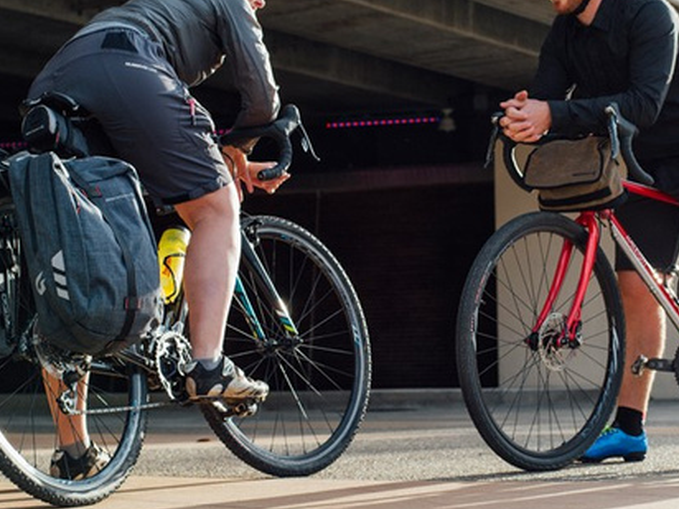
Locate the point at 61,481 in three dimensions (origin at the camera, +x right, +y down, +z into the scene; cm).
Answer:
(-69, 57, 401)

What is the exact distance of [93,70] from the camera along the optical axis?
4176mm

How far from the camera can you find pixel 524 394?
251 inches

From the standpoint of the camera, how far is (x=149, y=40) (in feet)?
14.1

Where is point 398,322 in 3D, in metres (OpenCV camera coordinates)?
(0.93, 1.07, 25.24)

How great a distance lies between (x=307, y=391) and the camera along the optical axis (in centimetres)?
596

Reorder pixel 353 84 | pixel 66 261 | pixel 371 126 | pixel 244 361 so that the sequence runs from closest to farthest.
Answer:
pixel 66 261 < pixel 244 361 < pixel 353 84 < pixel 371 126

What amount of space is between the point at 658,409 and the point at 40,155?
1024 cm

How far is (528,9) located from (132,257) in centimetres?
1254

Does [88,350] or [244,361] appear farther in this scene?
[244,361]

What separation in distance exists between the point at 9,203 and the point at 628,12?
2.34 meters

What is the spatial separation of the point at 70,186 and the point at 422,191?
69.1 ft

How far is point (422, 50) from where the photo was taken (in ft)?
60.1

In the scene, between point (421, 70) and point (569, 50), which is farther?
point (421, 70)

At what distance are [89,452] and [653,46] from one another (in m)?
2.29

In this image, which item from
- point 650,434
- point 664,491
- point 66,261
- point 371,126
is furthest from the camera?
point 371,126

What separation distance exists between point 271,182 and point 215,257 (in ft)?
2.21

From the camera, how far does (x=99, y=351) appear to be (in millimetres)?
3768

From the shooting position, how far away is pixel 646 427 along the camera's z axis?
860 centimetres

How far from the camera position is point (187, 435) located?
30.4 ft

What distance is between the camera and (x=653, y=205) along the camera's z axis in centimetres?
561

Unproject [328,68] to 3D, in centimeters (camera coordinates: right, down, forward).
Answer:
(-13, -226, 1925)

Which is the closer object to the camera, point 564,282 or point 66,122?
point 66,122
